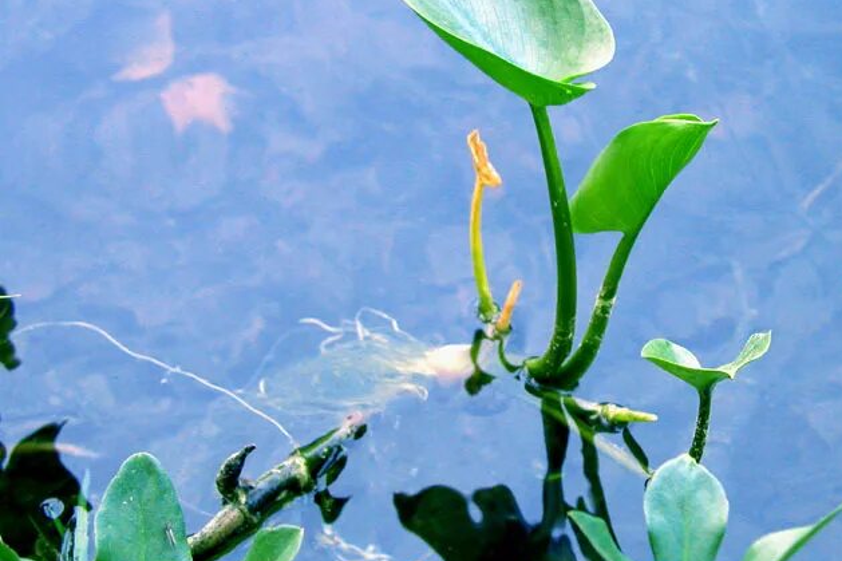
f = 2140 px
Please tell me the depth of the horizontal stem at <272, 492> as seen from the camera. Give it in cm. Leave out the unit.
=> 62.7
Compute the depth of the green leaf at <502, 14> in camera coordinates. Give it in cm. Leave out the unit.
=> 60.7
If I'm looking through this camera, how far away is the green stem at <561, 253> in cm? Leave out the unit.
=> 62.6
